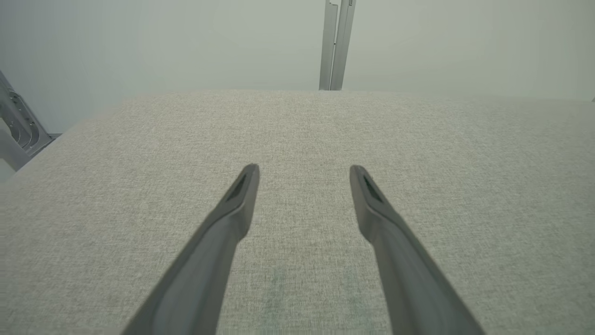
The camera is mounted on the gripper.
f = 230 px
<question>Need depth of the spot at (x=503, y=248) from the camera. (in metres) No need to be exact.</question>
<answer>0.17</answer>
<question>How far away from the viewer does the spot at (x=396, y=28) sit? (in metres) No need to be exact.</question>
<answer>0.59</answer>
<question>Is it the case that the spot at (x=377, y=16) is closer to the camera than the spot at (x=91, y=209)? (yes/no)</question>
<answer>no</answer>
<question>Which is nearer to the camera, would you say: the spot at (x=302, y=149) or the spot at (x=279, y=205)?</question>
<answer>spot at (x=279, y=205)</answer>
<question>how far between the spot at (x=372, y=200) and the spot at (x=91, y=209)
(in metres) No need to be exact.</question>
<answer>0.23</answer>
